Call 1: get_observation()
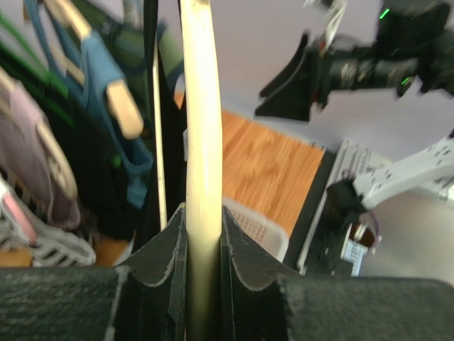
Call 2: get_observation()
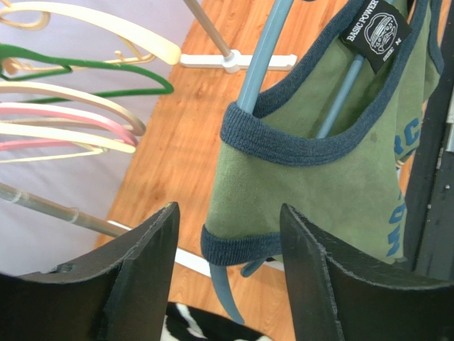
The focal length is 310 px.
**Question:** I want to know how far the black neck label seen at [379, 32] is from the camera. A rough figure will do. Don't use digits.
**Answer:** Twenty centimetres.

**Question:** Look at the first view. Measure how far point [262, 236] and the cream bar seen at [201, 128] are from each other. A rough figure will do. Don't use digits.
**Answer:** Fifty-eight centimetres.

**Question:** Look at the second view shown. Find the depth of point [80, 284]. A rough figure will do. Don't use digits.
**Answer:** Five centimetres.

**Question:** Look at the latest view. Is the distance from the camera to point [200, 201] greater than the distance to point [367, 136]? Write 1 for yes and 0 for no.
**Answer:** 1

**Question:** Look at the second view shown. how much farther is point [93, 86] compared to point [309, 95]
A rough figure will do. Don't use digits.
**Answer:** Fifty-eight centimetres.

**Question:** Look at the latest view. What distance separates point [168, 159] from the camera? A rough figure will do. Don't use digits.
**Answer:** Eighty-four centimetres.

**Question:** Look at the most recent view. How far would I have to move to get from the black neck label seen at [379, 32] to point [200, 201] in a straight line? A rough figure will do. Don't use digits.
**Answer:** Fifty-nine centimetres.

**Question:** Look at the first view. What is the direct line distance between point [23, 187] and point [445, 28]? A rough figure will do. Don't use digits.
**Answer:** Sixty-nine centimetres.

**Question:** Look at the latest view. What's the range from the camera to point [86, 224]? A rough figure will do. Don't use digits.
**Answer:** Fifty-five centimetres.

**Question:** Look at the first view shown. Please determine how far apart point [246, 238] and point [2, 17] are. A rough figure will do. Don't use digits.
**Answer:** Forty-five centimetres.

